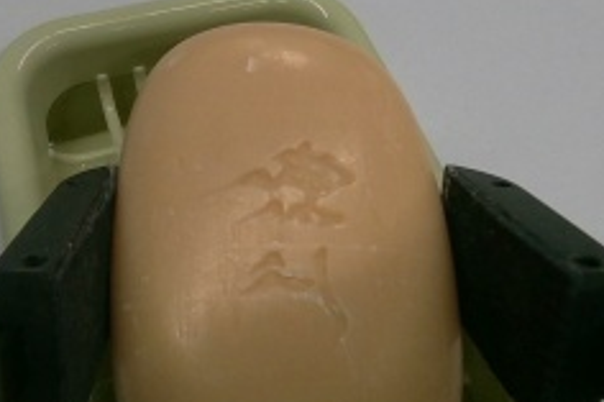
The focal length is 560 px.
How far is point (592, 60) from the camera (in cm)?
17.0
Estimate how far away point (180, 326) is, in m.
0.074
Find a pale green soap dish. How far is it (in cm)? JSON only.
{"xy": [70, 70], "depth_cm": 12.3}
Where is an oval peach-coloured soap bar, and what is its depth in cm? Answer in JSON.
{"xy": [287, 323], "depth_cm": 7.3}
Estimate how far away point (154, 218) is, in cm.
8.1
